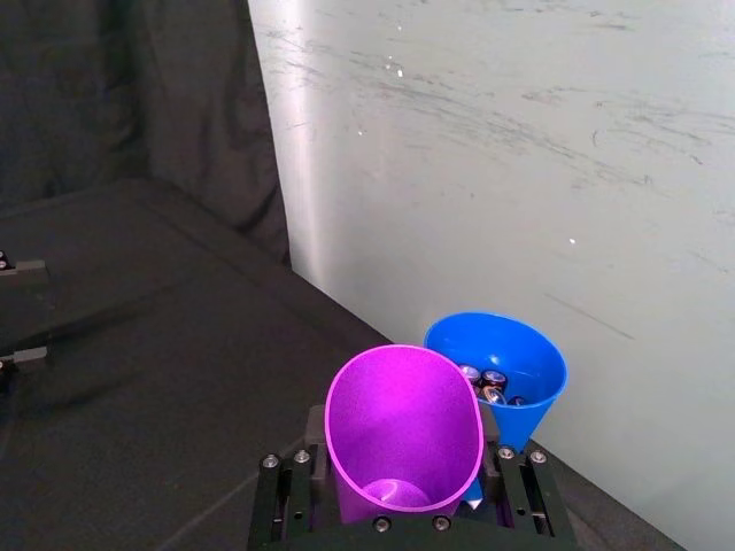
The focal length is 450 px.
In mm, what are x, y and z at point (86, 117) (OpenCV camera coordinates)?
(-430, -244, 688)

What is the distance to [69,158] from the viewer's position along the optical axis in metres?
0.700

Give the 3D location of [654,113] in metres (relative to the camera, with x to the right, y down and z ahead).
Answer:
(0.290, -0.165, 0.451)

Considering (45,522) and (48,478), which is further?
(48,478)

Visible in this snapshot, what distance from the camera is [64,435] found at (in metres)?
0.358

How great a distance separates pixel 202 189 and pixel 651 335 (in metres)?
0.750

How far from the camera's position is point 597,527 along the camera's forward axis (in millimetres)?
317

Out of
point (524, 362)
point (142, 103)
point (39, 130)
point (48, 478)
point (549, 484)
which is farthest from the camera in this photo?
point (142, 103)

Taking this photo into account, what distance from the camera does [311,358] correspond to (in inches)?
17.44

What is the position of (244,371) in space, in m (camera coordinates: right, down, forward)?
(-0.115, 0.090, 0.425)

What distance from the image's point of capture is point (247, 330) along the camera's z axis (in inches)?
18.57

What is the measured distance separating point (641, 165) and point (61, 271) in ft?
2.205

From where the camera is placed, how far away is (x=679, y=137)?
44.3cm

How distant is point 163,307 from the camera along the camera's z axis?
0.494m

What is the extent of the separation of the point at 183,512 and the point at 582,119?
21.28 inches

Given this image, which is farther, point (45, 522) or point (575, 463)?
point (575, 463)

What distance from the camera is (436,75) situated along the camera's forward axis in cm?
63.0

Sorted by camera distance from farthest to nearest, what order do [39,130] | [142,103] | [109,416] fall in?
[142,103], [39,130], [109,416]

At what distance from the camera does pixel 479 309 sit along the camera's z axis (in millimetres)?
738

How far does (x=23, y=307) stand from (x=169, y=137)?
1.318 feet

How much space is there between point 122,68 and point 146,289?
15.56 inches

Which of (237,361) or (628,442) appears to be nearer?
(237,361)

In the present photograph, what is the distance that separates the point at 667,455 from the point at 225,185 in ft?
2.671
